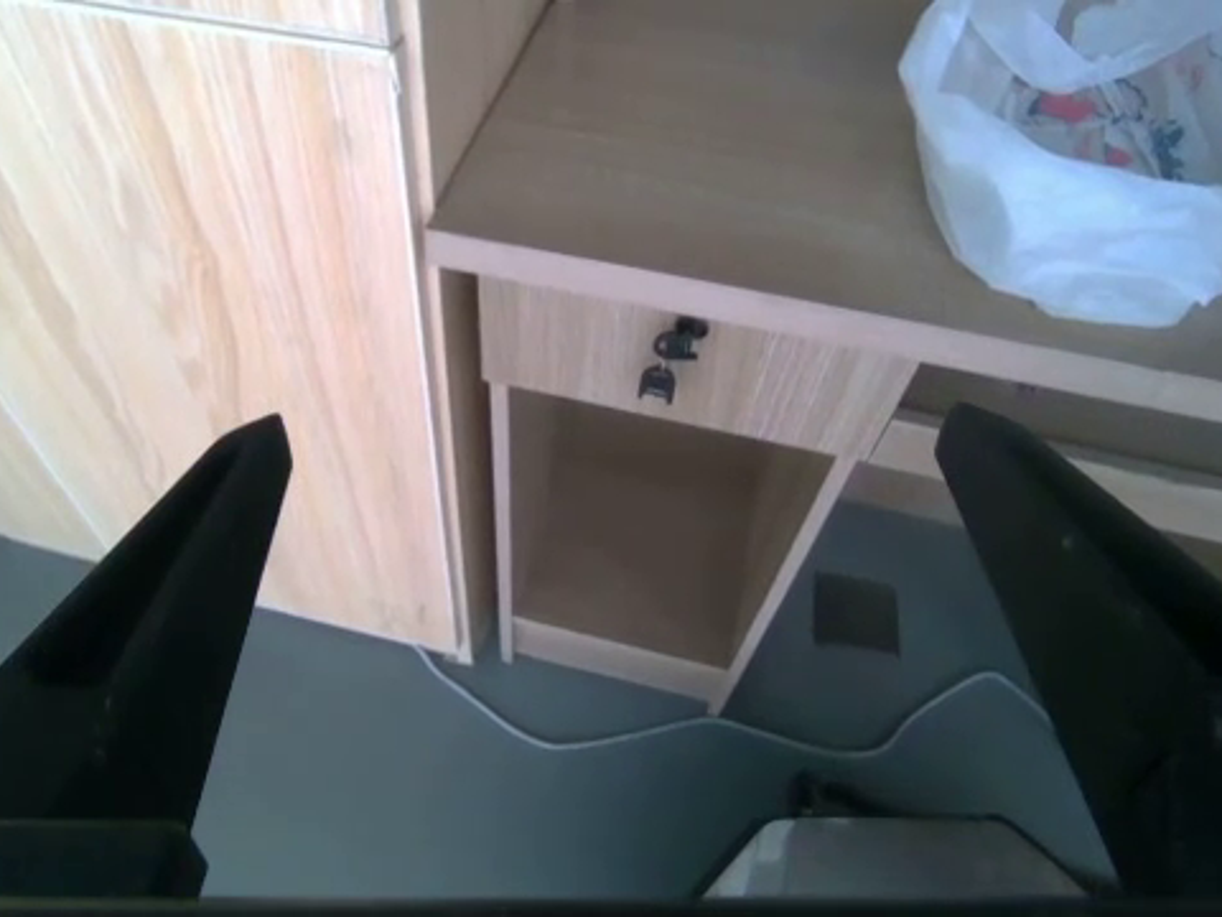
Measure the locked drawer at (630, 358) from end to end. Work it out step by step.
Real size: about 29.3 cm
Edge pixels: (482, 329), (892, 411)
Apparent size = sqrt((892 - 482)^2 + (411 - 329)^2) = 418 px
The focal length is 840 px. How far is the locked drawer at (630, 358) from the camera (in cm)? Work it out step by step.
Distance from the camera = focal length * real size / apparent size = 840 * 29.3 / 418 = 58.9 cm
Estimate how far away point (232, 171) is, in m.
0.533
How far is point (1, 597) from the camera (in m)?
1.158
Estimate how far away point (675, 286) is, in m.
0.517
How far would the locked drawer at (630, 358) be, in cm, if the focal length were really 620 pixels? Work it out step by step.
Distance from the camera = focal length * real size / apparent size = 620 * 29.3 / 418 = 43.5 cm
